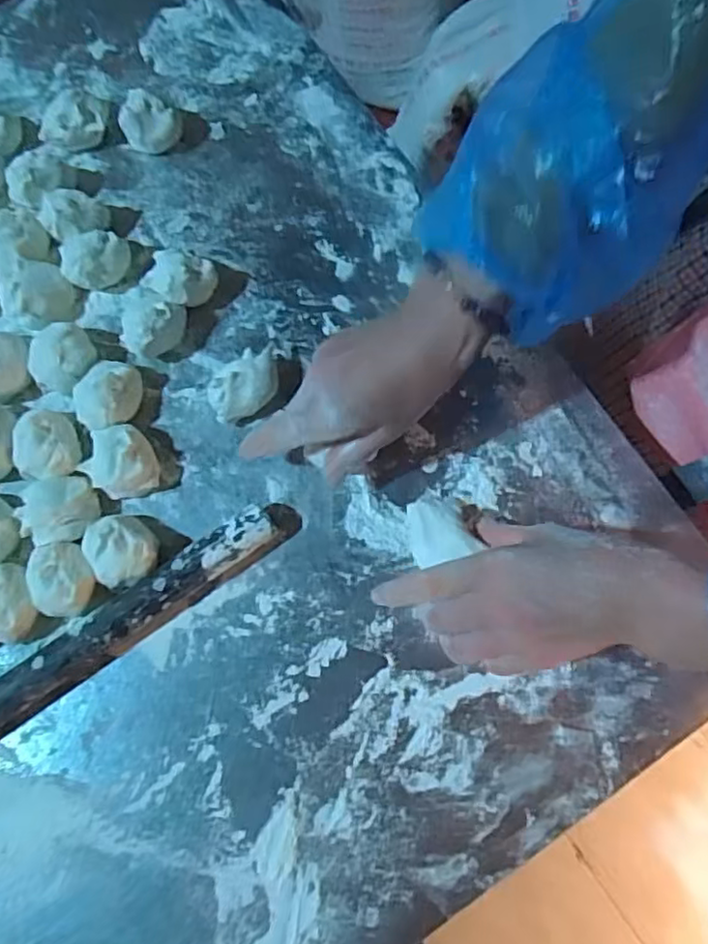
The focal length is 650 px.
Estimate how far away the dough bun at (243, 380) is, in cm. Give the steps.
Endpoints: (212, 407), (276, 358)
Actual size ≈ 5.9 cm
Apparent size = √((276 - 212)² + (407 - 358)²) = 81 px
Distance from the camera = focal length × actual size / apparent size = 650 × 5.9 / 81 = 47.3 cm
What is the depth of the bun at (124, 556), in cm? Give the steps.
Endpoints: (81, 550), (158, 550)
Actual size ≈ 5.4 cm
Apparent size = 158 - 81 = 77 px
Distance from the camera = focal length × actual size / apparent size = 650 × 5.4 / 77 = 45.6 cm
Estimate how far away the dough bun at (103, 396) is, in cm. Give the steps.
Endpoints: (72, 395), (143, 395)
Actual size ≈ 5.2 cm
Apparent size = 143 - 72 = 71 px
Distance from the camera = focal length × actual size / apparent size = 650 × 5.2 / 71 = 47.6 cm
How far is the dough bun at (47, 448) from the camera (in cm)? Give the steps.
Endpoints: (11, 444), (81, 444)
Actual size ≈ 5.0 cm
Apparent size = 81 - 11 = 70 px
Distance from the camera = focal length × actual size / apparent size = 650 × 5.0 / 70 = 46.4 cm
